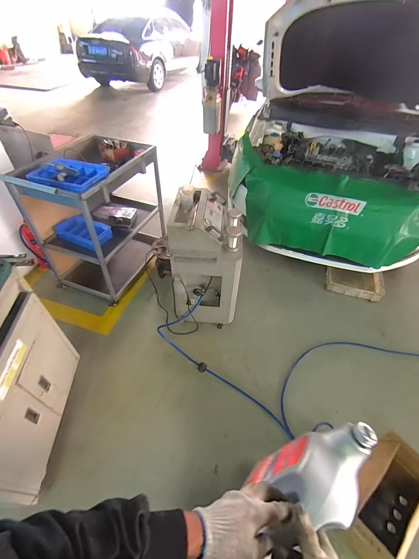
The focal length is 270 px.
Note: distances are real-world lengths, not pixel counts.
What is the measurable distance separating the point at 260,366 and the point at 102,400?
107.1cm

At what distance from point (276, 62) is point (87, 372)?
2.636m

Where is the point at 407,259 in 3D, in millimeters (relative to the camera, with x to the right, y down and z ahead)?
(1513, -155, 2058)

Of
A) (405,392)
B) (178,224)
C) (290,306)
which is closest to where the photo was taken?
(178,224)

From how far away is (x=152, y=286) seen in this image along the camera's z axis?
2.357 metres

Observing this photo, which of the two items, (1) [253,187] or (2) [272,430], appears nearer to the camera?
(2) [272,430]

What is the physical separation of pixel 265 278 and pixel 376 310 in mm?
903

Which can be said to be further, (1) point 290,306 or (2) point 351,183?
(1) point 290,306

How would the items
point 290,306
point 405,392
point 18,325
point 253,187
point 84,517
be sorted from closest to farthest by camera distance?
point 84,517 → point 18,325 → point 405,392 → point 253,187 → point 290,306

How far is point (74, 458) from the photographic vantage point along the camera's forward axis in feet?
4.938

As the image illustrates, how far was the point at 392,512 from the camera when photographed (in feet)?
3.701

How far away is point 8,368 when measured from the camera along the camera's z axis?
41.11 inches

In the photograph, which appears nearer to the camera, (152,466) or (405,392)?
(152,466)

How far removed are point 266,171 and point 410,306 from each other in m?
1.465

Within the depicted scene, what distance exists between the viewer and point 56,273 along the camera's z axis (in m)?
2.268

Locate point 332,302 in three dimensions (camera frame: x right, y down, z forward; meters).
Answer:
(1.048, 0.192, 2.295)

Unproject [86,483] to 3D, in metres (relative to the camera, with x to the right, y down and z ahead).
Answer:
(-0.642, 1.060, 1.416)

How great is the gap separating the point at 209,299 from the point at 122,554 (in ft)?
4.971

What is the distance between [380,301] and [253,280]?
104.2 centimetres

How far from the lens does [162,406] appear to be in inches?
65.46

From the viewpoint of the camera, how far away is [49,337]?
135.9 cm

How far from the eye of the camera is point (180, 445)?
151.6 cm

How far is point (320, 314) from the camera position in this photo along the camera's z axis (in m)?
2.308
